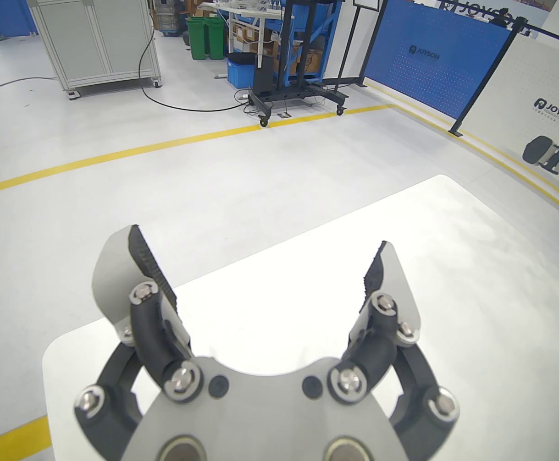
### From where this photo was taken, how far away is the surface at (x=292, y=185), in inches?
60.3 inches

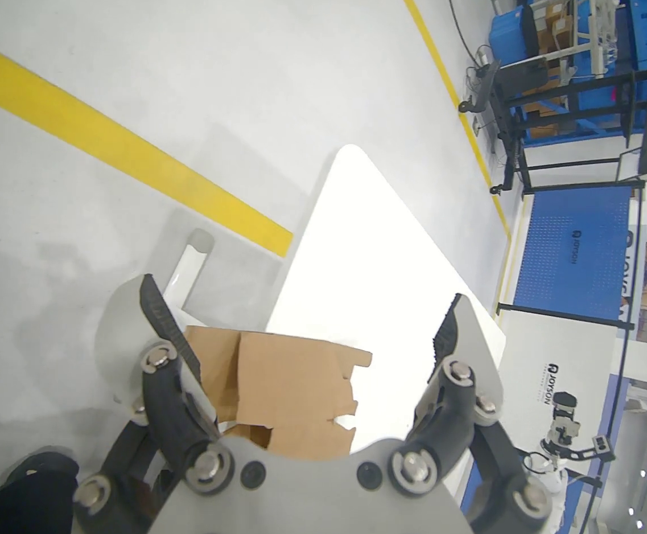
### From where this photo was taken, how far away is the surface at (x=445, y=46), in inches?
67.4 inches

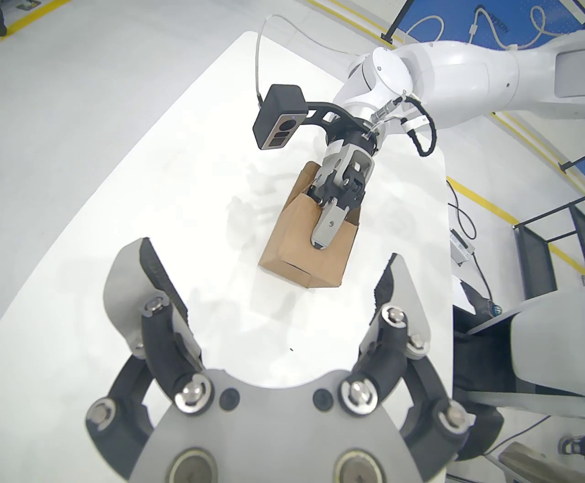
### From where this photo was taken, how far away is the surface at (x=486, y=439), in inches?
23.9 inches

